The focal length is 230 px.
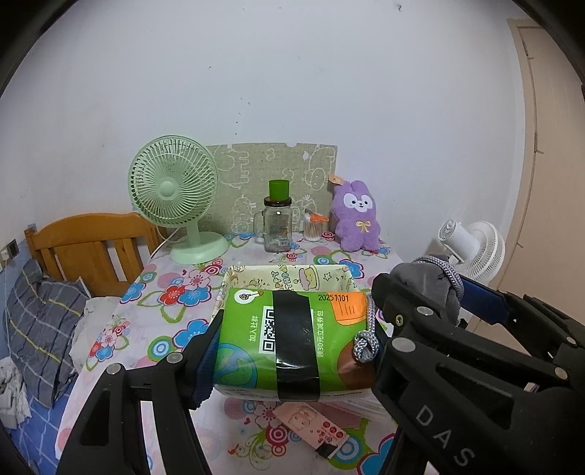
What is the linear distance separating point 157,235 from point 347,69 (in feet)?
2.622

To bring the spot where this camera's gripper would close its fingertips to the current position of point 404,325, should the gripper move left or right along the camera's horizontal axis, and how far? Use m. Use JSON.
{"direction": "right", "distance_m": 0.045}

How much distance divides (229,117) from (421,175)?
0.671 metres

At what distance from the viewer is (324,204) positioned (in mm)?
708

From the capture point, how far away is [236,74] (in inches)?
18.71

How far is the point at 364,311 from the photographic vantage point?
0.104 metres

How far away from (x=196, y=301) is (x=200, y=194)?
0.225 metres

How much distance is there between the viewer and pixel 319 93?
1.750 ft

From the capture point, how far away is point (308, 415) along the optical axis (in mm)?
223

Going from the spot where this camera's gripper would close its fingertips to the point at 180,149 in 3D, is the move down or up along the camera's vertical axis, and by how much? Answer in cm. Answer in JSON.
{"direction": "up", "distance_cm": 25.0}

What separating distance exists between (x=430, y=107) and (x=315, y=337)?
86.7 cm

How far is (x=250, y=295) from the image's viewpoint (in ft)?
0.353

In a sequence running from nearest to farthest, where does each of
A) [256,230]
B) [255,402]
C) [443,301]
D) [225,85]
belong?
[443,301], [255,402], [225,85], [256,230]

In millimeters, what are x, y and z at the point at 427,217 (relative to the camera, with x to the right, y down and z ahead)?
(523, -150, 769)

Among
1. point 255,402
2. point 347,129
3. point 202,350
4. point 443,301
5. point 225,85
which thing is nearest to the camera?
point 202,350

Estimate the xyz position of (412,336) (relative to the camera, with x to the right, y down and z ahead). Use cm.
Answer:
(4.4, 3.0, 7.2)

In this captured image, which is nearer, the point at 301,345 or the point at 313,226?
the point at 301,345

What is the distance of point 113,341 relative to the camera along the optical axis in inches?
11.44

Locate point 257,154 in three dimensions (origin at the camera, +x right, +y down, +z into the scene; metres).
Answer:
(-0.110, -0.298, 0.608)

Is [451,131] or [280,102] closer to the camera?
[280,102]

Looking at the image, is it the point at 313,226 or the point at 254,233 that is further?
the point at 254,233

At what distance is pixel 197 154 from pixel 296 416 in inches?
18.99

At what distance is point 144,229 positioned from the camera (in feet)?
2.030

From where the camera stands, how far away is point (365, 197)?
632mm

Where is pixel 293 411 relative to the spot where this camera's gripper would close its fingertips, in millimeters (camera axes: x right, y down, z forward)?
(-2, 157, 99)

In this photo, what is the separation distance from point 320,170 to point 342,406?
61.7 cm

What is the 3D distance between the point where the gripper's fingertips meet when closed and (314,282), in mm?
241
